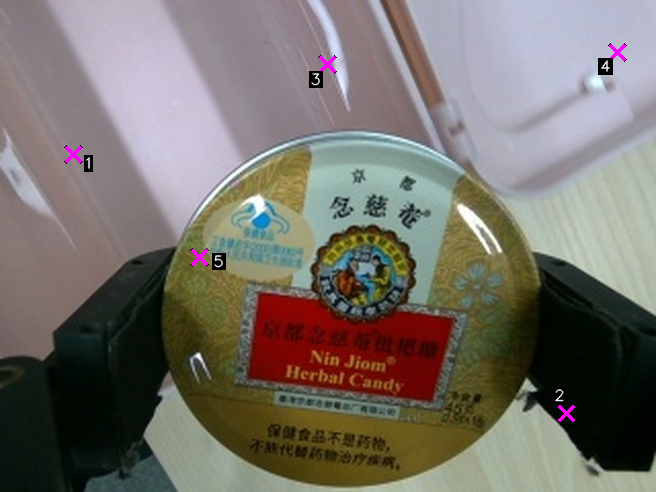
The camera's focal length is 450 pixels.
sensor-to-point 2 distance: 7.2 cm
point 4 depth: 19.3 cm
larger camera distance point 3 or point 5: Point 3
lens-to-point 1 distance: 23.9 cm
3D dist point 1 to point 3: 15.2 cm
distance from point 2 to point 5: 6.3 cm
